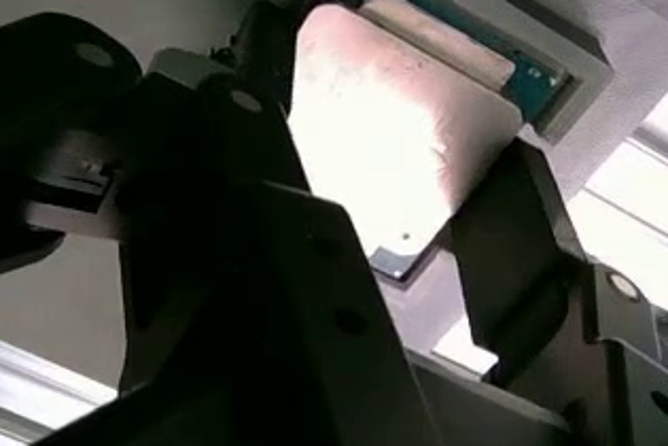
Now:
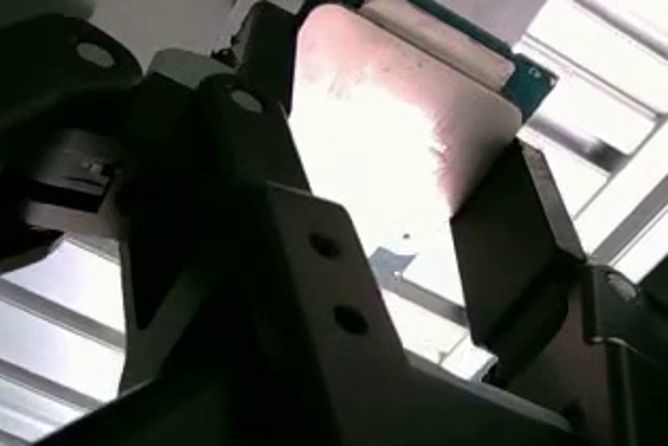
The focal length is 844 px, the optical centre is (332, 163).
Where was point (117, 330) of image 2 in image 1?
out of view
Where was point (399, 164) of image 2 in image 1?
moved
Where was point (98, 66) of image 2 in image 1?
on the gripper
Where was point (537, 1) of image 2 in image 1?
[598, 152]
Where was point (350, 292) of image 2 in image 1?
on the gripper
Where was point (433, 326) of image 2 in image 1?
out of view
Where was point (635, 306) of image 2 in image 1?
on the gripper
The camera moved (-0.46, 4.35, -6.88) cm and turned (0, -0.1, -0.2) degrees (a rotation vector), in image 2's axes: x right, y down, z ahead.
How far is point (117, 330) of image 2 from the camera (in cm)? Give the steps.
Match in image 1: out of view, so can't triangulate
Estimated depth ~ 31.8 cm
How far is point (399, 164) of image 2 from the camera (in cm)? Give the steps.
Match in image 1: it moved, so can't triangulate
Estimated depth ~ 15.4 cm
